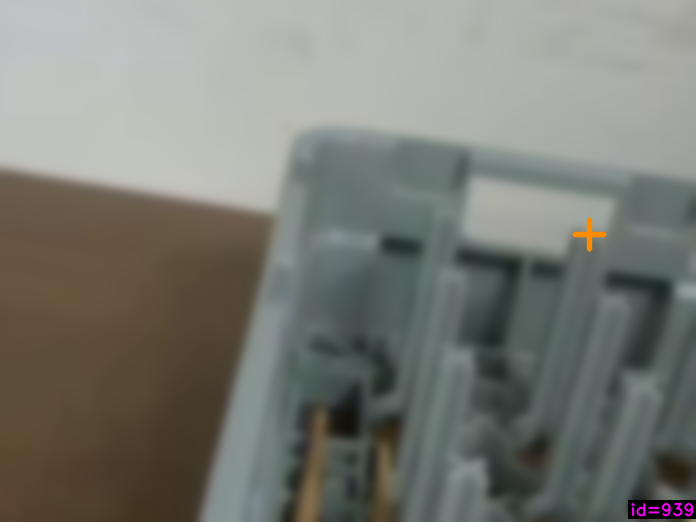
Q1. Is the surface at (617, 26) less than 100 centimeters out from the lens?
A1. yes

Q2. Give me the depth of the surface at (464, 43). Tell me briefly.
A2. 59.0 centimeters.

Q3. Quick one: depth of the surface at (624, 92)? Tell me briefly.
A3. About 59.4 centimeters from the camera.

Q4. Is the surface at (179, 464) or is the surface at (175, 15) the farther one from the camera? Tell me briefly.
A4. Looks like the surface at (175, 15).

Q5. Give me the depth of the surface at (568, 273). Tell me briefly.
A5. Approximately 46.0 centimeters.

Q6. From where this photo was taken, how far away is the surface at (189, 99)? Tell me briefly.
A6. 61.2 centimeters.

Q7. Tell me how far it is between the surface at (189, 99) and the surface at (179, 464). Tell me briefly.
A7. I get 25.6 centimeters.

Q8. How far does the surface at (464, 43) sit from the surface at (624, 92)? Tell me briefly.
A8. About 8.6 centimeters apart.

